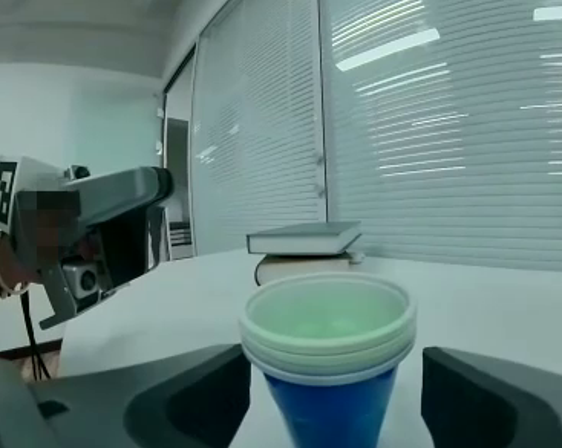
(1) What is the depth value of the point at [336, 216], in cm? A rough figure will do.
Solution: ~67 cm.
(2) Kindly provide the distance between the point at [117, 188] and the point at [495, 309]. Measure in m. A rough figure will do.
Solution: ~0.42 m.
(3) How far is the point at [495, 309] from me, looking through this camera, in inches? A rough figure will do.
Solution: ~8 in.
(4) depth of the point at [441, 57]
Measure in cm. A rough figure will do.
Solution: ~40 cm.
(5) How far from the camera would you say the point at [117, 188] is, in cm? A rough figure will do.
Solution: ~16 cm.
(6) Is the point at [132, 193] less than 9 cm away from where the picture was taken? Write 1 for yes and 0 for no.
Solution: 0
